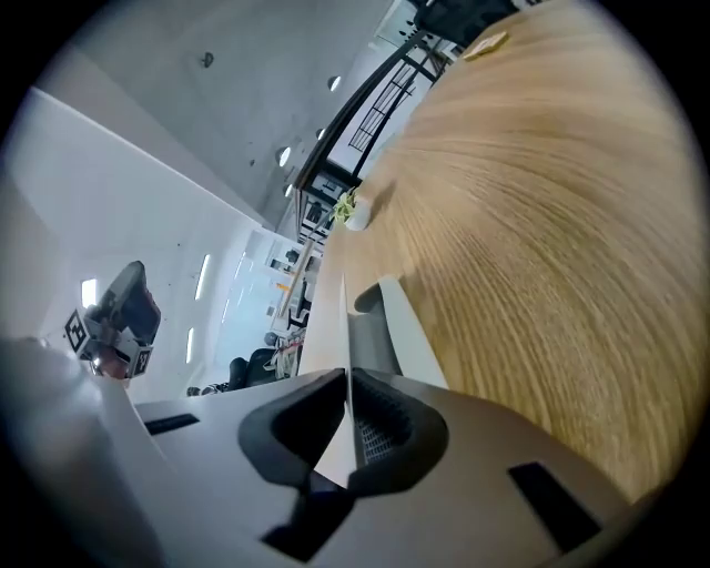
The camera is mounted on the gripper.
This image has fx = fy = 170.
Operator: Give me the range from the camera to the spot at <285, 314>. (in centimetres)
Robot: 189.0
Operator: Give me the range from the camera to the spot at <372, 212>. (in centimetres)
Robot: 35.0
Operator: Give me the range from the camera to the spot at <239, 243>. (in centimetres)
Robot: 421.5
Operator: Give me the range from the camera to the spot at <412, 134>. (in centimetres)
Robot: 32.3
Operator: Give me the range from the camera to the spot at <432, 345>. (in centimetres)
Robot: 12.0
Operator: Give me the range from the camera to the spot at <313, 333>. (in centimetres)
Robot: 39.7
